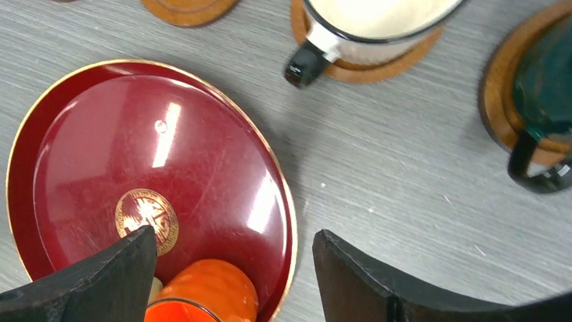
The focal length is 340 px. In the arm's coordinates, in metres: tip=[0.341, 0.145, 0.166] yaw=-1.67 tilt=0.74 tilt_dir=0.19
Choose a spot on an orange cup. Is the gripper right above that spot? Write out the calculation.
Orange cup: at (209, 285)
Going straight down, the gripper lands at: (278, 187)
Error right in the picture: about -0.048 m
Error up in the picture: about -0.075 m
Picture right, in the arm's axes = (cos(yaw), sin(yaw)) = (cos(-1.67), sin(-1.67)) = (-0.099, -0.995)
Picture up, in the arm's axes = (-sin(yaw), cos(yaw)) = (0.995, -0.099)
Move = error right * picture right + error up * picture up = -0.048 * (-0.099, -0.995) + (-0.075) * (0.995, -0.099) = (-0.070, 0.055) m
New position = tip + move = (0.341, 0.145) + (-0.070, 0.055) = (0.271, 0.200) m
Length of the move = sqrt((-0.070)^2 + 0.055^2) = 0.089 m
Lined up (within 0.02 m)? 0.089 >= 0.02, so no
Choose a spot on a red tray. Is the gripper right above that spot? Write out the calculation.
Red tray: at (140, 150)
Going straight down, the gripper lands at: (278, 187)
Error right in the picture: about -0.133 m
Error up in the picture: about 0.028 m
Picture right, in the arm's axes = (cos(yaw), sin(yaw)) = (cos(-1.67), sin(-1.67)) = (-0.099, -0.995)
Picture up, in the arm's axes = (-sin(yaw), cos(yaw)) = (0.995, -0.099)
Move = error right * picture right + error up * picture up = -0.133 * (-0.099, -0.995) + 0.028 * (0.995, -0.099) = (0.041, 0.130) m
New position = tip + move = (0.341, 0.145) + (0.041, 0.130) = (0.382, 0.275) m
Length of the move = sqrt(0.041^2 + 0.130^2) = 0.136 m
Lined up (within 0.02 m)? 0.136 >= 0.02, so no
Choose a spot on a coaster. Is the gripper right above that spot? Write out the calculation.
Coaster: at (501, 121)
Going straight down, the gripper lands at: (278, 187)
Error right in the picture: about 0.155 m
Error up in the picture: about 0.052 m
Picture right, in the arm's axes = (cos(yaw), sin(yaw)) = (cos(-1.67), sin(-1.67)) = (-0.099, -0.995)
Picture up, in the arm's axes = (-sin(yaw), cos(yaw)) = (0.995, -0.099)
Move = error right * picture right + error up * picture up = 0.155 * (-0.099, -0.995) + 0.052 * (0.995, -0.099) = (0.036, -0.159) m
New position = tip + move = (0.341, 0.145) + (0.036, -0.159) = (0.377, -0.014) m
Length of the move = sqrt(0.036^2 + (-0.159)^2) = 0.163 m
Lined up (within 0.02 m)? 0.163 >= 0.02, so no
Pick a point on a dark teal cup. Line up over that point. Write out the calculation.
Dark teal cup: at (545, 77)
Going straight down, the gripper lands at: (278, 187)
Error right in the picture: about 0.155 m
Error up in the picture: about 0.074 m
Picture right, in the arm's axes = (cos(yaw), sin(yaw)) = (cos(-1.67), sin(-1.67)) = (-0.099, -0.995)
Picture up, in the arm's axes = (-sin(yaw), cos(yaw)) = (0.995, -0.099)
Move = error right * picture right + error up * picture up = 0.155 * (-0.099, -0.995) + 0.074 * (0.995, -0.099) = (0.058, -0.162) m
New position = tip + move = (0.341, 0.145) + (0.058, -0.162) = (0.399, -0.017) m
Length of the move = sqrt(0.058^2 + (-0.162)^2) = 0.172 m
Lined up before moving (within 0.02 m)? 0.172 >= 0.02, so no
